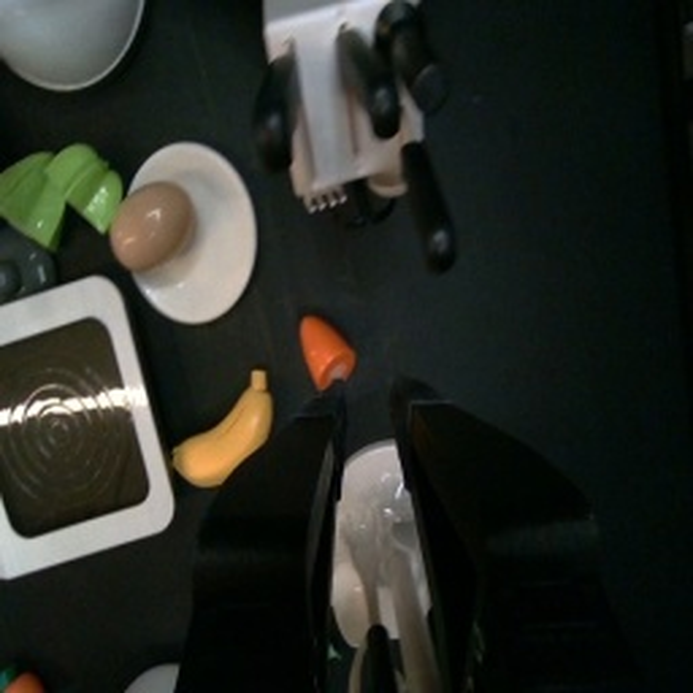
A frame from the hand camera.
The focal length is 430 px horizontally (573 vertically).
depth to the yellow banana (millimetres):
324
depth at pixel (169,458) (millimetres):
336
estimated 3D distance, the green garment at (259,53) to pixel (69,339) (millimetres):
Not in view.
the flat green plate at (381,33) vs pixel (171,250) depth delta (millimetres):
Not in the image.
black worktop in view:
1.
